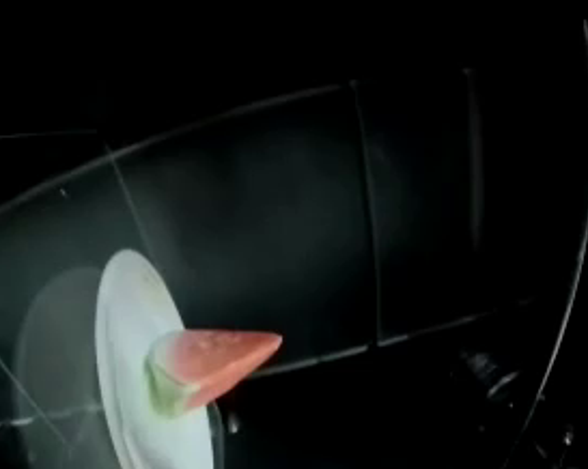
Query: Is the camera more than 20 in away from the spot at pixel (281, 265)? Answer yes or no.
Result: no
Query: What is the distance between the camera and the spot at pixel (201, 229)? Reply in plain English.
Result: The camera is 11.8 in from the spot at pixel (201, 229).
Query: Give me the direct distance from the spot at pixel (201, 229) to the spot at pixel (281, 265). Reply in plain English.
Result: Estimated: 3.4 in.
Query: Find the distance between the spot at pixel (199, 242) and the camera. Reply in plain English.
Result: Around 11.9 in.
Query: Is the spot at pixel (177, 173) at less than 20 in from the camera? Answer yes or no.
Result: yes
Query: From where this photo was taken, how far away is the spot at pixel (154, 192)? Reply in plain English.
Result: Somewhere near 11.1 in.
